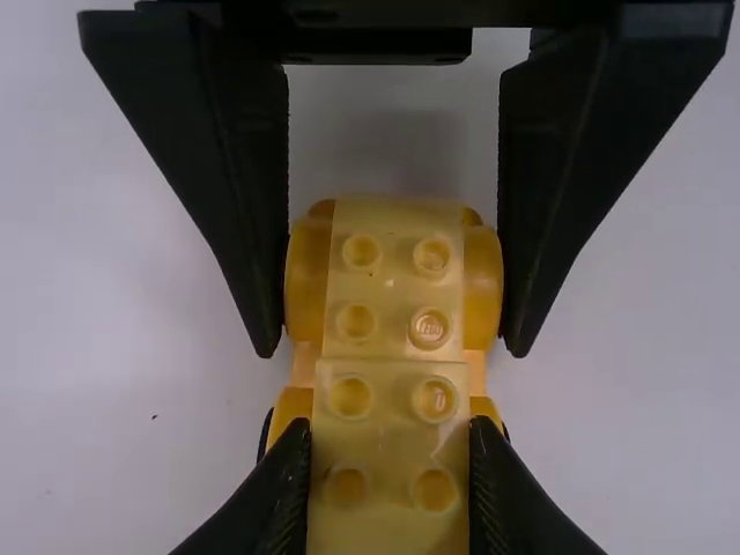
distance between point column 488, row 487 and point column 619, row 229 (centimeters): 11.2
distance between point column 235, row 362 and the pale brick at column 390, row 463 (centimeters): 6.9
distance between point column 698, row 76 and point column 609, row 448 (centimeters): 10.2
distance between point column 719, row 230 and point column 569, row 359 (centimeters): 6.9
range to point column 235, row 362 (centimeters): 13.8
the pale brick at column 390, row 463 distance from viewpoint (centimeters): 8.8
